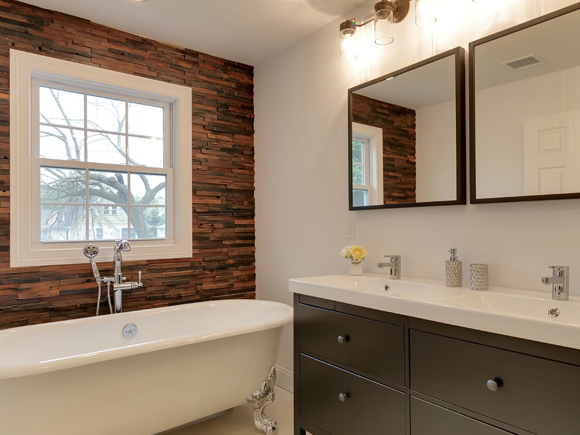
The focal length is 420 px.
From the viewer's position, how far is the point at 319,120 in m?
2.85

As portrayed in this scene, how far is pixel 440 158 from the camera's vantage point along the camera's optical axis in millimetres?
2053

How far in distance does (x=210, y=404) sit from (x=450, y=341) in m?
1.34

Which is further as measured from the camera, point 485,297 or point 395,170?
point 395,170

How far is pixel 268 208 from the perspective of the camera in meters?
3.34

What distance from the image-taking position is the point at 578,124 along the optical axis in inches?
61.5

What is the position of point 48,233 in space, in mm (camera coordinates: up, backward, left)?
(-103, -2691, 1500)

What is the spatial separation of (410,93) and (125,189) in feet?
6.60

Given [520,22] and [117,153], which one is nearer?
[520,22]

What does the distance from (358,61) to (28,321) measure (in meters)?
2.48

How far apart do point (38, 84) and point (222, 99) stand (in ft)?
4.03

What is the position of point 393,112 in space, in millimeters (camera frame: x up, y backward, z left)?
(575, -2302, -565)

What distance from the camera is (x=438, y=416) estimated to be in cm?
150

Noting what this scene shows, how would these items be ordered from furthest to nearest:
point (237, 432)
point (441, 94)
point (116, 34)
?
point (116, 34)
point (237, 432)
point (441, 94)

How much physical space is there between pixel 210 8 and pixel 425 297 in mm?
2067

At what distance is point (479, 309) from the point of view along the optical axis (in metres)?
1.44

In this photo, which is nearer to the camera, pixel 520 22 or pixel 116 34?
pixel 520 22

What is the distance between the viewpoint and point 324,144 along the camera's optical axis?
2.81 metres

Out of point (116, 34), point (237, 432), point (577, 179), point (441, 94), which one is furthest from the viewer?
point (116, 34)

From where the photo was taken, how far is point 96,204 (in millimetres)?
2890

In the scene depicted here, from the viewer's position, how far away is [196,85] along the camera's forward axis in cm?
322

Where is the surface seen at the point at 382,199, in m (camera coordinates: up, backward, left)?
(0.10, -2.35, -0.52)

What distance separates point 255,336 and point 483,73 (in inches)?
67.9
